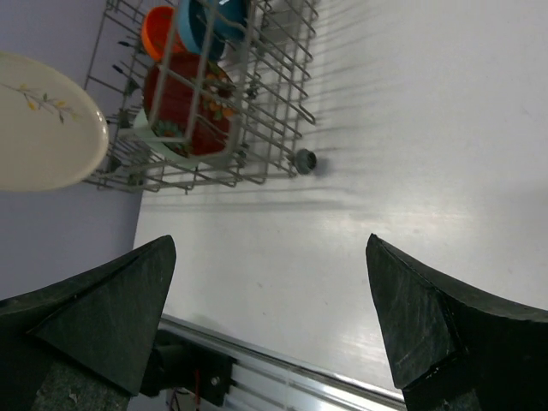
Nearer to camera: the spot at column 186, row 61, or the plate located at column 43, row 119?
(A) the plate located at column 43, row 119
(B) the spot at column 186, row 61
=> (A)
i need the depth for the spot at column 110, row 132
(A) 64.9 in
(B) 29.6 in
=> (B)
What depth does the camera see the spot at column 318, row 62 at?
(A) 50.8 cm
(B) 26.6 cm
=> (A)
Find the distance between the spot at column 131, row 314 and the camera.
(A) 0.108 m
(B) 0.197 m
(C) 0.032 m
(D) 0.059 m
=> (A)
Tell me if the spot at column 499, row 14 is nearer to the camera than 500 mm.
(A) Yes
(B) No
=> (A)
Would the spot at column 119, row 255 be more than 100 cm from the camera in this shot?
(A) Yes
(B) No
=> (B)
